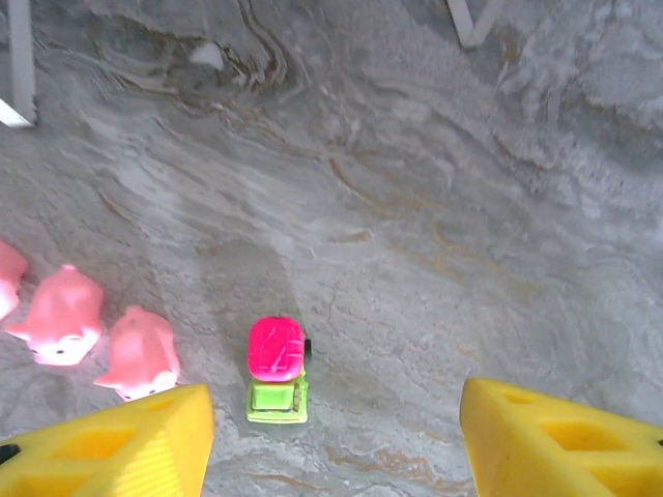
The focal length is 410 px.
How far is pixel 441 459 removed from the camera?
0.21 metres

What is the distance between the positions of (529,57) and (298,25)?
155 millimetres

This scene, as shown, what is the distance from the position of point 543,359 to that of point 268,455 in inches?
6.13

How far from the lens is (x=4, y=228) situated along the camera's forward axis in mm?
224

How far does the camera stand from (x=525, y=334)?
0.22 m

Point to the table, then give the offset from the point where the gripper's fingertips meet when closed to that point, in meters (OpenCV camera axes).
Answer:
(435, 207), offset (0.060, -0.060, 0.146)

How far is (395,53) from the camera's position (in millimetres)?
263

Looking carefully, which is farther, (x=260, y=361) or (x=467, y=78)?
(x=467, y=78)

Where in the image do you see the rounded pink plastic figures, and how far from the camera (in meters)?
[140, 352], 0.188 meters

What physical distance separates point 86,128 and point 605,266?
1.047 ft

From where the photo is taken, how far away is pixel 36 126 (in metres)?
0.24

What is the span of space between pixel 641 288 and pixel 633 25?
186 millimetres

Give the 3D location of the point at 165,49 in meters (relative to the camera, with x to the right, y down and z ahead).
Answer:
(-0.107, -0.127, 0.255)

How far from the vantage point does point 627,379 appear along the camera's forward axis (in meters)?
0.22

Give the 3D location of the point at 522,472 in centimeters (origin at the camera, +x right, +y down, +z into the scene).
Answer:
(3.1, 3.7, 6.6)

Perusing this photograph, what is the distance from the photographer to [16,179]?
0.756 ft

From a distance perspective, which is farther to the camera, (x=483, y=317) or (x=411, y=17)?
(x=411, y=17)

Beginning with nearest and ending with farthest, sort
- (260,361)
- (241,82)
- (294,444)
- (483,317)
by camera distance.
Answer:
(260,361) < (294,444) < (483,317) < (241,82)

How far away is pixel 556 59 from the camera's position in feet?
0.88
